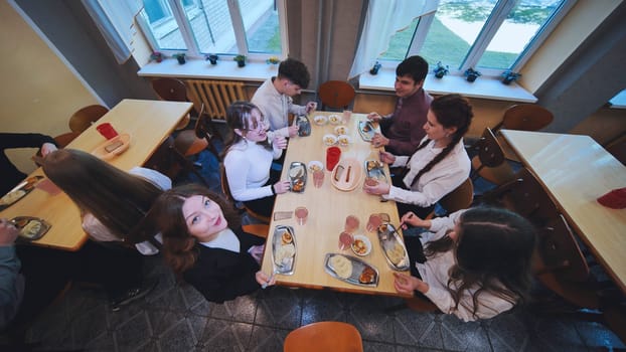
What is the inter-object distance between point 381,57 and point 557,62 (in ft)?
7.04

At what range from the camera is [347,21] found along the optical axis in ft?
8.21

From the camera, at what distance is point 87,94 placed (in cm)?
293

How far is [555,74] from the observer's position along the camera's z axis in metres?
2.63

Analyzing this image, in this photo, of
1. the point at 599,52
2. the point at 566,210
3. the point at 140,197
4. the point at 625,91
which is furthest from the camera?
the point at 625,91

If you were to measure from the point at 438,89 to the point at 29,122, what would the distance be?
5134mm

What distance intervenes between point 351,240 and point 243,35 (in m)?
3.41

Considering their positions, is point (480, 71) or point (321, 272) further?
point (480, 71)

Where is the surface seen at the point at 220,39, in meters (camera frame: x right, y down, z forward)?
(-1.54, -2.28, 3.43)

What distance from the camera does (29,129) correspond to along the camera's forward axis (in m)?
2.37

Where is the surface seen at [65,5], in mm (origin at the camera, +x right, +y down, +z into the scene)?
(-3193, -2204, 2652)

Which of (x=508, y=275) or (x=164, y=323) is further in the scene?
(x=164, y=323)

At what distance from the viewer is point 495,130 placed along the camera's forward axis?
2803 mm

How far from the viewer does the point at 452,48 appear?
3.10 metres

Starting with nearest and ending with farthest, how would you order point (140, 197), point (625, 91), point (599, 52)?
point (140, 197), point (599, 52), point (625, 91)

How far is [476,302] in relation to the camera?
111cm

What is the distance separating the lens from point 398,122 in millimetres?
2242

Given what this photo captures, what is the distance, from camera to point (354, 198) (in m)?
1.57

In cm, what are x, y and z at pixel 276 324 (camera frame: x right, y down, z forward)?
(-31, 127, 175)

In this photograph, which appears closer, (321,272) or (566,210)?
(321,272)

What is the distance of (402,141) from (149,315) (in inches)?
116

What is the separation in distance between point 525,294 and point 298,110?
2.34 m

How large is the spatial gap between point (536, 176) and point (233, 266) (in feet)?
8.93
